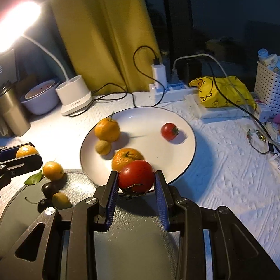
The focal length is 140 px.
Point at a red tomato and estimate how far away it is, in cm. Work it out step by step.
Position in the image: (136, 179)
Endpoints: (118, 178), (154, 176)
Apparent size = √((154 - 118)² + (178 - 176)²) = 36 px
Actual size ≈ 2.9 cm
Depth = focal length × actual size / apparent size = 140 × 2.9 / 36 = 11.3 cm
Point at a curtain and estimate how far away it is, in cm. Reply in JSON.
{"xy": [101, 39], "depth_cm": 27.3}
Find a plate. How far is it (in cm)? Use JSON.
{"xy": [183, 157], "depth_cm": 18.9}
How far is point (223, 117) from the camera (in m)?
0.24
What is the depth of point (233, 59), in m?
0.37
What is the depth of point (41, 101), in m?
0.34
